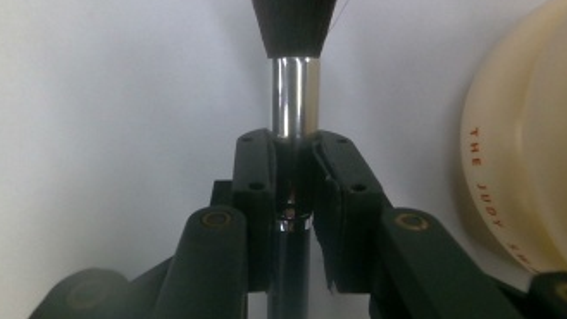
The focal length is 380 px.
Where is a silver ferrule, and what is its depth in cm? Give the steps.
Position in the image: (295, 99)
Opposite edges: (296, 57), (296, 138)
Size in the image = 138 − 57 = 81 px
Physical size ≈ 1.8 cm
Distance = focal length × physical size / size in the image = 380 × 1.8 / 81 = 8.4 cm
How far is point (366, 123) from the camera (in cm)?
13.9
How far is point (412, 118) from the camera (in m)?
0.138
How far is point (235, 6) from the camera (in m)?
0.143
